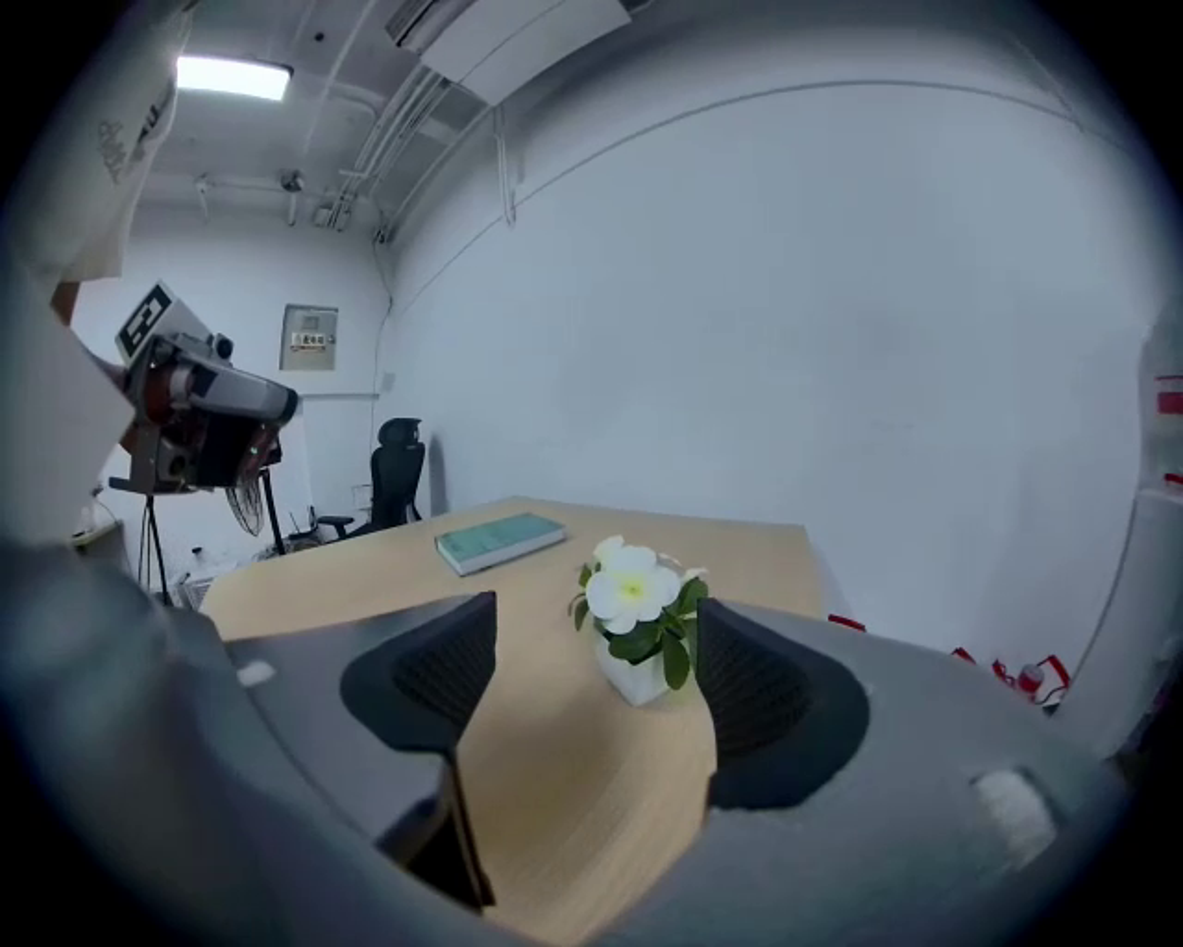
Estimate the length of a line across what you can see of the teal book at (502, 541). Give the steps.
Actual size ≈ 25.6 cm
Edges: (443, 557), (563, 526)
Size in the image = √((563 − 443)² + (557 − 526)²) = 124 px
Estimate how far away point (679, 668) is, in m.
0.174
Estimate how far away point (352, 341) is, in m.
1.757
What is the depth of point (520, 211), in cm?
98.0
